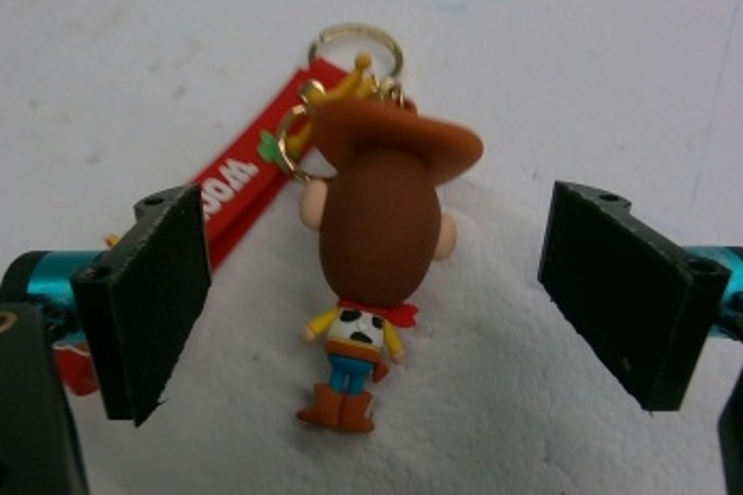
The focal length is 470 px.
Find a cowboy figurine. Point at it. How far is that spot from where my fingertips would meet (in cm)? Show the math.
Where the fingertips would meet: at (374, 264), depth ≈ 11.2 cm
Cowboy figurine: at (397, 153), depth ≈ 10.2 cm
Ahead = object depth - fingertip depth = 10.2 - 11.2 = -1.0 cm
Right of the fingertips ≈ 0.4 cm
Down from the fingertips ≈ -2.5 cm
Total distance = √(ahead² + right² + down²) = √((-1.0)² + 0.4² + (-2.5)²) = 2.7 cm
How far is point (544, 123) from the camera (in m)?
0.14
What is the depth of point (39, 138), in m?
0.13
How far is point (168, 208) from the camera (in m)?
0.08
